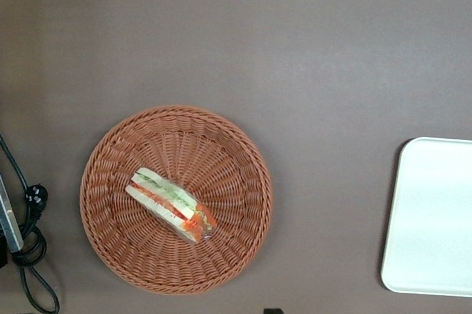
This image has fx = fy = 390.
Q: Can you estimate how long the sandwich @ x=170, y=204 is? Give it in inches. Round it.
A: 6in.
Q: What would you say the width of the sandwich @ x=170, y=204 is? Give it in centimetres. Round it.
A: 5cm.
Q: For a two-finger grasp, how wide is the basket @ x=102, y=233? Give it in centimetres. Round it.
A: 29cm.
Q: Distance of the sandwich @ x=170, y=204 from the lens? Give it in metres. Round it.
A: 0.54m.
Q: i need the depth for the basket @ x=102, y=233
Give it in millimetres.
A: 610mm.
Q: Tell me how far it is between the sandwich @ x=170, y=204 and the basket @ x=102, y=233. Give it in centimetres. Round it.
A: 14cm.
